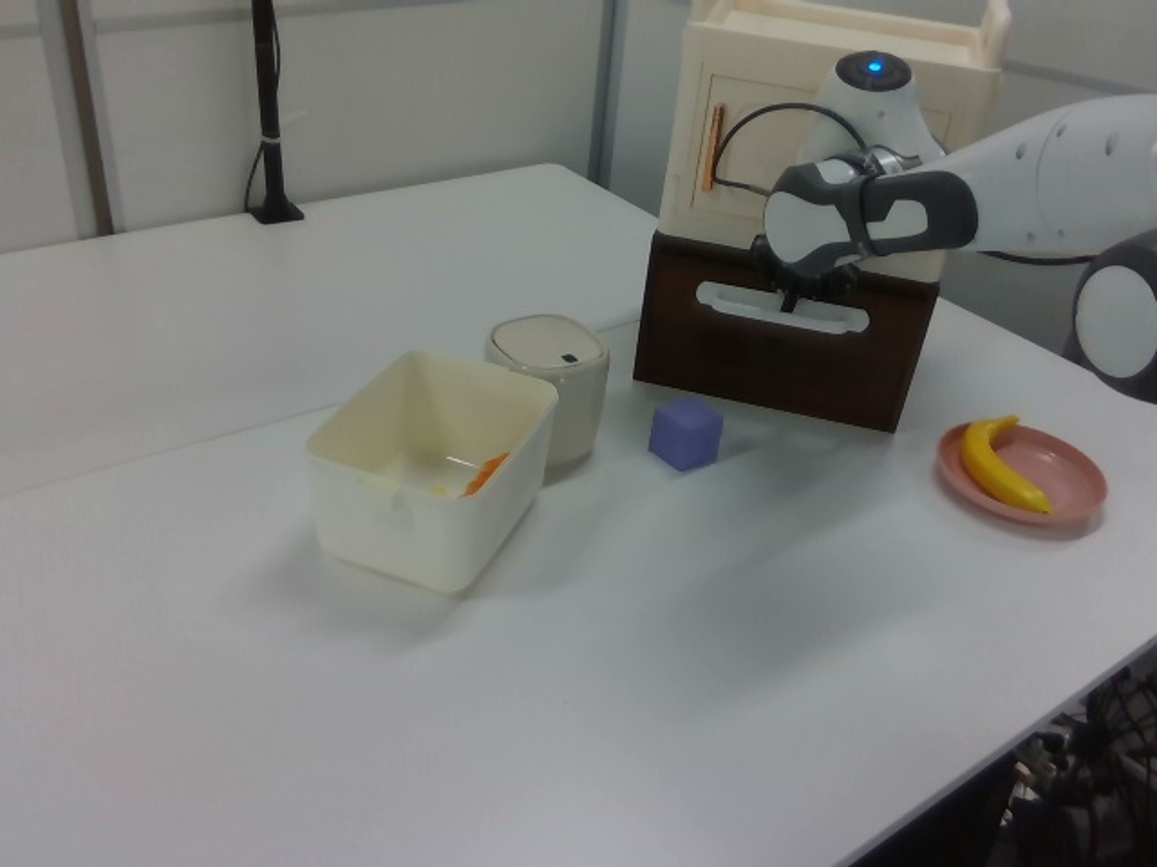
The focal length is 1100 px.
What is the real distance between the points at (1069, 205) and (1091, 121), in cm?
5.5
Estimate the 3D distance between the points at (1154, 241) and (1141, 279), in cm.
3.2
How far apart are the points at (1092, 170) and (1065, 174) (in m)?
0.022
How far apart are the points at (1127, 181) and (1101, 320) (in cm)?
11.0
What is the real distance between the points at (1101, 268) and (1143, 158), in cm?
8.3
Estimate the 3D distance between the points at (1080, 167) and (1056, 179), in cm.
2.1
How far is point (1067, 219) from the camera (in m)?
0.753
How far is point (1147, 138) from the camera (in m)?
0.690
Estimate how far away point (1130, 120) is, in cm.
70.7
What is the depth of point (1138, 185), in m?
0.694
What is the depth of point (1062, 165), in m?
0.745
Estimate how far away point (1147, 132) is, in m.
0.691
